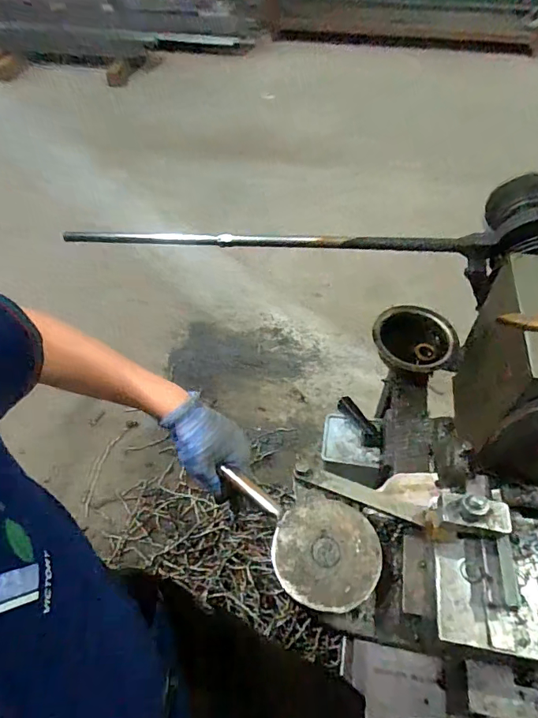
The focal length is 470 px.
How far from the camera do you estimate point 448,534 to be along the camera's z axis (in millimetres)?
413

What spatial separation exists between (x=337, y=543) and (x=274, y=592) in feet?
2.60

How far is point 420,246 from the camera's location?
653 millimetres

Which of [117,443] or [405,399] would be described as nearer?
[405,399]

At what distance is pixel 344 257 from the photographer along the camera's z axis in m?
1.72

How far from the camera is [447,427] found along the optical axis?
0.70 m

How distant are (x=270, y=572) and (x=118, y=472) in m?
0.60

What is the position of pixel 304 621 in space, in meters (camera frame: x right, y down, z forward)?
(0.086, 0.625, 1.110)

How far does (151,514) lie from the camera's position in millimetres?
1346

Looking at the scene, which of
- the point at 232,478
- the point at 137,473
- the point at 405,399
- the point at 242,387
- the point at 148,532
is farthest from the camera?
the point at 242,387

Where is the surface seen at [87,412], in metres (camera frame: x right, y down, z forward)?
(-0.588, 0.173, 1.512)

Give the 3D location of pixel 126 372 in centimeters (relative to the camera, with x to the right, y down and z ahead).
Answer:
(-14.7, 1.4, 48.1)

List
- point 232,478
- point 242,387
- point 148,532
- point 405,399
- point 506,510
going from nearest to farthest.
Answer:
point 506,510 < point 232,478 < point 405,399 < point 148,532 < point 242,387

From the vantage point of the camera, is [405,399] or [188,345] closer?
[405,399]

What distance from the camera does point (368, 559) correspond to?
424 mm

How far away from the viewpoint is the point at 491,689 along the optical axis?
39.3 centimetres

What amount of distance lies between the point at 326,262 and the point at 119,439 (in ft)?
3.19

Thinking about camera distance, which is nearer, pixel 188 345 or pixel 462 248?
pixel 462 248

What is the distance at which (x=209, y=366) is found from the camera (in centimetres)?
167.4

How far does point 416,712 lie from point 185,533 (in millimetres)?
915

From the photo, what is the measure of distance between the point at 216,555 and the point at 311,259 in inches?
42.36

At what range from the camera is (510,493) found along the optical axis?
0.54 metres

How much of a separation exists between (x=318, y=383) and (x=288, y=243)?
104.5 cm
